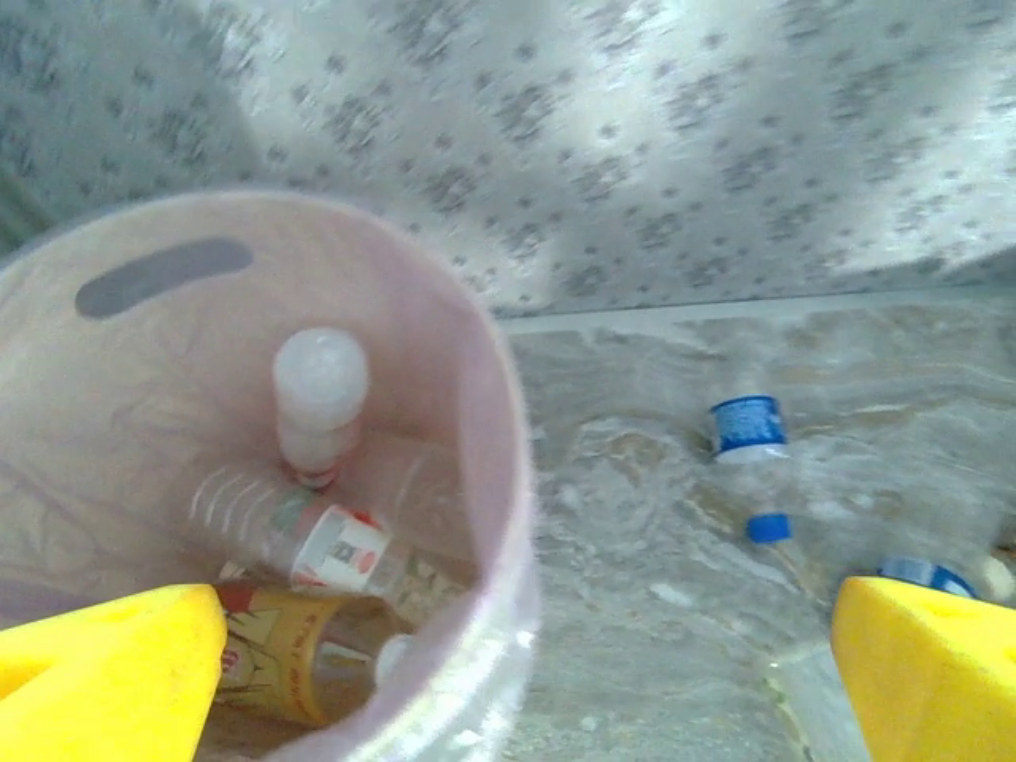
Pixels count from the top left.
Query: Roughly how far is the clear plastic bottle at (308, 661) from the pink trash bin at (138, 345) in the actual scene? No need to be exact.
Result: 20cm
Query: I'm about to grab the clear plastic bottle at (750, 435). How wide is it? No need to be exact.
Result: 6cm
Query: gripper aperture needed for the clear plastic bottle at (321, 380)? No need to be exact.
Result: 5cm
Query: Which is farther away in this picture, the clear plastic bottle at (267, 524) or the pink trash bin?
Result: The clear plastic bottle
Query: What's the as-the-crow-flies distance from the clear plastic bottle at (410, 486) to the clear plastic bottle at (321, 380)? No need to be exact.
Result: 8cm
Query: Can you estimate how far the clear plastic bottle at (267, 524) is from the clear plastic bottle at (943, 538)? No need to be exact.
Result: 53cm
